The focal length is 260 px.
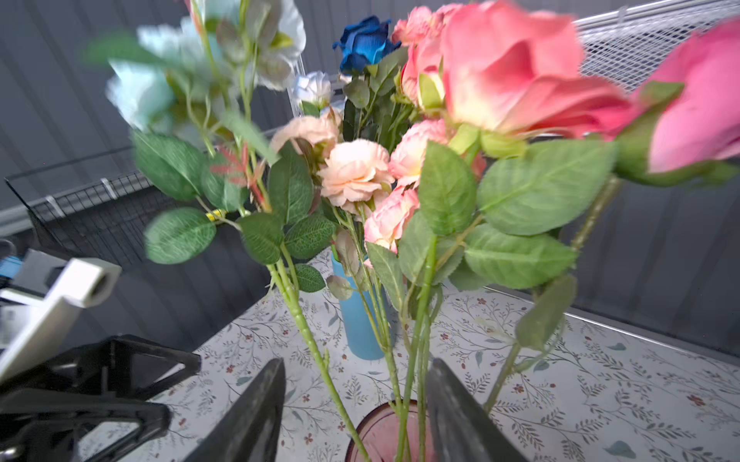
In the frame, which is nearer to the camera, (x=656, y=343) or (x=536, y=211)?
(x=536, y=211)

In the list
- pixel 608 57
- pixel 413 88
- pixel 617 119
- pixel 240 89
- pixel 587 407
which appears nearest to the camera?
pixel 617 119

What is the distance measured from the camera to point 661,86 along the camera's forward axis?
0.303 ft

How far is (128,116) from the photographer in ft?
0.43

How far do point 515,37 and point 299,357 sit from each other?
0.58 meters

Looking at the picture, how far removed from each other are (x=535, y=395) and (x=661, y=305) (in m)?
0.28

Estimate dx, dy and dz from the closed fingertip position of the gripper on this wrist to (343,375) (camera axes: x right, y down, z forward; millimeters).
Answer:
(-22, 217, 395)

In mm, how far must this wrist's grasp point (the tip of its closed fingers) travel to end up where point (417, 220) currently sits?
83

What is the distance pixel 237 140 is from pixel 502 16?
144mm

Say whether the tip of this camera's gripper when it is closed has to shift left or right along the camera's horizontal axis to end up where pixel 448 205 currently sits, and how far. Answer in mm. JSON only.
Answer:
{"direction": "right", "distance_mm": 45}

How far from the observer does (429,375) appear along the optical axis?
0.09 metres

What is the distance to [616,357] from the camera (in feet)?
1.41

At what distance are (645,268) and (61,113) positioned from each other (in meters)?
1.02

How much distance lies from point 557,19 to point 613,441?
19.54 inches

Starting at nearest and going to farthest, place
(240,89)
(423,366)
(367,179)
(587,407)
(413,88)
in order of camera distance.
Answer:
(240,89), (423,366), (367,179), (413,88), (587,407)

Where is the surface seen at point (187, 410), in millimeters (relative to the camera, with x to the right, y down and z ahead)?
(-319, 329, 488)

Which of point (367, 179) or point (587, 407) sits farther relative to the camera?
point (587, 407)

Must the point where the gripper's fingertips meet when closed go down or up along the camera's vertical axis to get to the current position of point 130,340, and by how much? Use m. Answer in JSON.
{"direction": "down", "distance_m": 0.054}

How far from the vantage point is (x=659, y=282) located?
1.430ft

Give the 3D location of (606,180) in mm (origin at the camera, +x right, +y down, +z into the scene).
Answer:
(103, -17, 106)

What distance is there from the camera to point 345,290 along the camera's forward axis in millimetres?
222

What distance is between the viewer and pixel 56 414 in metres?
0.15

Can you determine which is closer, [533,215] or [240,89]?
[533,215]

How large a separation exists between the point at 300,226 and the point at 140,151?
97mm

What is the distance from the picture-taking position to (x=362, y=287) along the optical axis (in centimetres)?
23.1

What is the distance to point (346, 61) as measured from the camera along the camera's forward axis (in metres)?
0.29

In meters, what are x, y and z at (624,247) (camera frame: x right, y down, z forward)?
(0.462, 0.036, 0.445)
